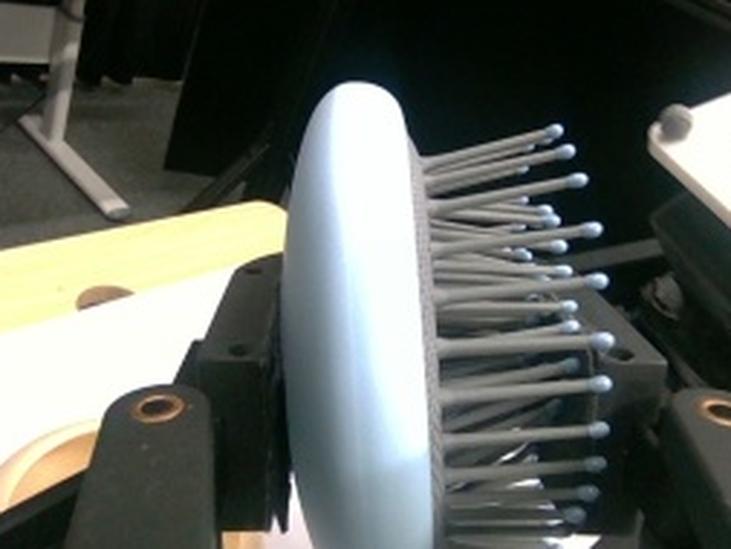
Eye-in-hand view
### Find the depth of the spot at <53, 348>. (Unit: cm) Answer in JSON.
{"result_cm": 38}

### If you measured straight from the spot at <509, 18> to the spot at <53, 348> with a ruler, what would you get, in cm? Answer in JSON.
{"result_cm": 113}

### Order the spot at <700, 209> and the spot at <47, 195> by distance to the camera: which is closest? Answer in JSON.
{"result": "spot at <700, 209>"}

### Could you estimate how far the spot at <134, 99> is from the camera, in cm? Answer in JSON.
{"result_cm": 215}

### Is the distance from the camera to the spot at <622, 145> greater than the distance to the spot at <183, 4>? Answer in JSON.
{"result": false}

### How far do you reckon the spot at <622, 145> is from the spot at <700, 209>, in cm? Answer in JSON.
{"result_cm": 114}

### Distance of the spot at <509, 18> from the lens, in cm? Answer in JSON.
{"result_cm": 125}

